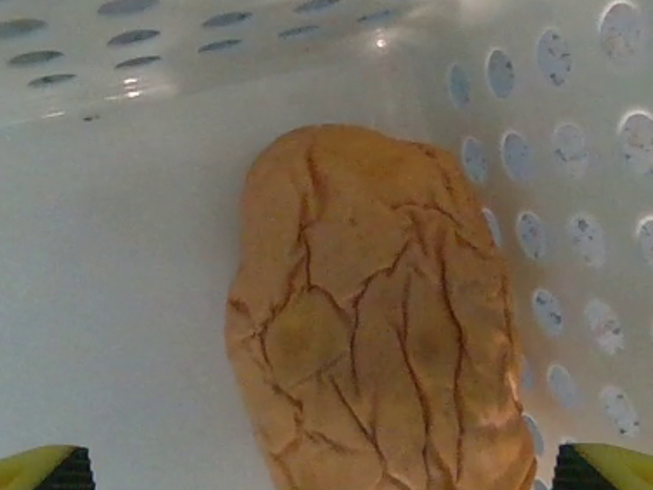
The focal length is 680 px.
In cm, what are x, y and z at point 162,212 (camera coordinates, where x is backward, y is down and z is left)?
(-14.0, -0.7, 3.4)

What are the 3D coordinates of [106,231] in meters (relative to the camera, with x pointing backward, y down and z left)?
(-0.137, -0.003, 0.045)

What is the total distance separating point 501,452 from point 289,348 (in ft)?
0.136

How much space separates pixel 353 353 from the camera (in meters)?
0.112

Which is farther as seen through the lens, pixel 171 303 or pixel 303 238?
pixel 171 303

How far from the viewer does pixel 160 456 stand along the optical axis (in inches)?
5.68

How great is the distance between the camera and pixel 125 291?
0.139 meters

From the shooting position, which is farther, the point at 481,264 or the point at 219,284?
the point at 219,284

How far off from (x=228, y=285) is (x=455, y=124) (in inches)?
2.28

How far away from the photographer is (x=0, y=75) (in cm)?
10.8

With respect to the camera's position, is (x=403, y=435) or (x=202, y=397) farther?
(x=202, y=397)

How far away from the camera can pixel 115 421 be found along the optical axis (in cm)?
14.1

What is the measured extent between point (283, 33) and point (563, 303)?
0.227ft

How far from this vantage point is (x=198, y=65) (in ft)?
0.421

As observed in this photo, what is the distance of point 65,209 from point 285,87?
0.052 meters

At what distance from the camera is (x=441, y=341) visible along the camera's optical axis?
113 mm

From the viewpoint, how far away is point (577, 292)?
0.382 feet

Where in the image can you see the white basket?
(624,65)
